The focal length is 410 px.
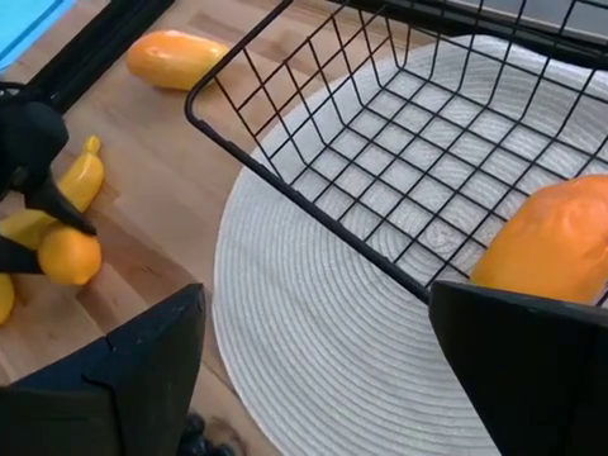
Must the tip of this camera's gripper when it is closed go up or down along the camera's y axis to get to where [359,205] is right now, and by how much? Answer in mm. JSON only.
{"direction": "up", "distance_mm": 37}

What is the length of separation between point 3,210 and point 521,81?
21.24 inches

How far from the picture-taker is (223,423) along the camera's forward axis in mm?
284

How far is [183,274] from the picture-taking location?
1.144 ft

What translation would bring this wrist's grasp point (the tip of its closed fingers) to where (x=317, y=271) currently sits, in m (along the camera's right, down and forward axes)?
(0.005, 0.015, 0.206)

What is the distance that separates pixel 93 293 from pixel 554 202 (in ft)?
1.208

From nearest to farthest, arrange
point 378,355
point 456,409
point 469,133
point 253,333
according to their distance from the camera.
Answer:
point 456,409, point 378,355, point 253,333, point 469,133

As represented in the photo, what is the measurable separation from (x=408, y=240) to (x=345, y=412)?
0.129 m

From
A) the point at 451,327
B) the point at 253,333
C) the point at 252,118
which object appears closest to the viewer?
the point at 451,327

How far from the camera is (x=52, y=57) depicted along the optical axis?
547mm

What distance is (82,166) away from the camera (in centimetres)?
40.7

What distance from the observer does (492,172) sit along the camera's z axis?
31.6cm

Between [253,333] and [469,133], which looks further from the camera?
[469,133]

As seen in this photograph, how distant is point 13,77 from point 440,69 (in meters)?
0.569

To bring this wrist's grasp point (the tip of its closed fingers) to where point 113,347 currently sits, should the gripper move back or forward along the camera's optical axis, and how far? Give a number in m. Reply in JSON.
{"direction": "back", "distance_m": 0.042}

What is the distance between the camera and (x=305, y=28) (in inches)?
17.57

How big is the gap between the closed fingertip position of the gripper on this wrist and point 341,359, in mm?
187

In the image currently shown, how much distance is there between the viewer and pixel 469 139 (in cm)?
33.3

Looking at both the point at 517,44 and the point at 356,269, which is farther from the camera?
the point at 517,44

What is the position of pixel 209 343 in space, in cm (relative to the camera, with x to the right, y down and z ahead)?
(-7.3, 9.0, 31.3)

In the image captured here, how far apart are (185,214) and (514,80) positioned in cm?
30.2

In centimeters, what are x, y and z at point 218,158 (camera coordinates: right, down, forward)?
(-8.4, -6.7, 39.7)

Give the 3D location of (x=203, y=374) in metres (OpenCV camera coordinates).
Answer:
(-0.076, 0.110, 0.303)

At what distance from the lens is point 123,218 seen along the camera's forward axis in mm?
396

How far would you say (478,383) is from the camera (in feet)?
0.288

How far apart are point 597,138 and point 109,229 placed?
418mm
